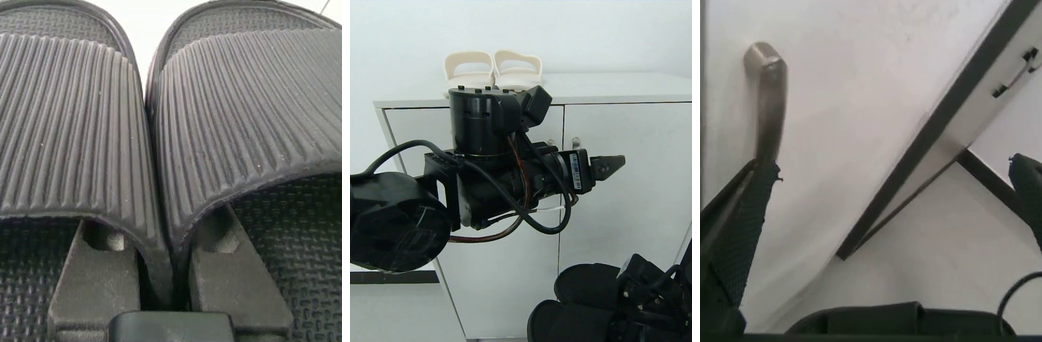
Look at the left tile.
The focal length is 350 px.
What's the spatial distance between the spot at column 26, row 10 and the spot at column 186, row 33 (centimeters)? A rough figure will do. Spell it out.
six centimetres
i need the depth for the spot at column 186, row 33
I need it in centimeters. A rough figure will do. Spell it out.
thirteen centimetres
Give the 3D distance separating the spot at column 215, row 13 and the spot at column 57, row 13. I need it in centimeters. A rough figure will do. Spell it out.
six centimetres
Range to the spot at column 26, row 10 (centimeters)? A rough figure will do. Spell it out.
thirteen centimetres
So how far away from us is the spot at column 81, row 17 in this picture (centimeters)? A rough figure will do. Spell it out.
thirteen centimetres
